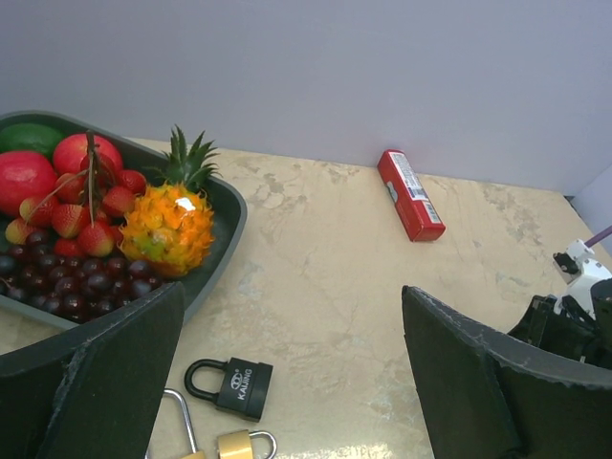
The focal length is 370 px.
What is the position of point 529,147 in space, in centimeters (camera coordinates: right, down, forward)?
(44.8, -17.5, 76.2)

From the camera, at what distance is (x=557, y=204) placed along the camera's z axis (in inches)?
33.24

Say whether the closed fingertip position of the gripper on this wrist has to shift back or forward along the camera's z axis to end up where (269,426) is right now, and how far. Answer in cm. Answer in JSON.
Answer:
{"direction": "forward", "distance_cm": 24.0}

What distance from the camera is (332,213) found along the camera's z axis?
0.62m

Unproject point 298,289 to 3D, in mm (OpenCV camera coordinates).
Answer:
(-18, 77, 507)

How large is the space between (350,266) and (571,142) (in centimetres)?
57.5

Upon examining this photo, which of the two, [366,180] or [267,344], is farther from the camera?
[366,180]

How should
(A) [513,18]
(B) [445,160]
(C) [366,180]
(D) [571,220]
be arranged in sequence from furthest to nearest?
(D) [571,220] > (B) [445,160] > (C) [366,180] > (A) [513,18]

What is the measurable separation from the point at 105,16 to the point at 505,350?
583mm

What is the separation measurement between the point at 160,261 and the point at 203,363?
12.0cm

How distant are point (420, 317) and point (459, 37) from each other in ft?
1.90

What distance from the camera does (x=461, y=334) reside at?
9.5 centimetres

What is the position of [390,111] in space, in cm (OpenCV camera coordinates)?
(13.7, -21.1, 64.7)

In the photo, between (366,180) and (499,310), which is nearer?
(499,310)

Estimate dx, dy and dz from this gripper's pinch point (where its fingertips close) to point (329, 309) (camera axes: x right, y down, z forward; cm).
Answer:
(3.1, 7.8, 35.1)

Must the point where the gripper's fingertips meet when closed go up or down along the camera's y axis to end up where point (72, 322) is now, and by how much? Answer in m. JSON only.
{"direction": "down", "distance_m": 0.059}

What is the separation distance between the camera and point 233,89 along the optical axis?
57.5 centimetres

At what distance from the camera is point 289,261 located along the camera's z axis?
0.53 meters

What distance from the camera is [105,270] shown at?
1.231 feet

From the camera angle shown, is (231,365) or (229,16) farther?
(229,16)

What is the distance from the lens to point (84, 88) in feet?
1.77

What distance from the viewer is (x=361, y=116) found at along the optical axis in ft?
2.12

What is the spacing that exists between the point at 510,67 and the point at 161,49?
0.55 meters

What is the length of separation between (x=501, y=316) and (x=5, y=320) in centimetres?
64.4

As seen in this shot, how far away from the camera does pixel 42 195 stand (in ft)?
1.36

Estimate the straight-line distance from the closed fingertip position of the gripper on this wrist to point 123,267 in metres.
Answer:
0.30

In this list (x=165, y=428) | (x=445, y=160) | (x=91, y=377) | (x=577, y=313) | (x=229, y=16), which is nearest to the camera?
(x=91, y=377)
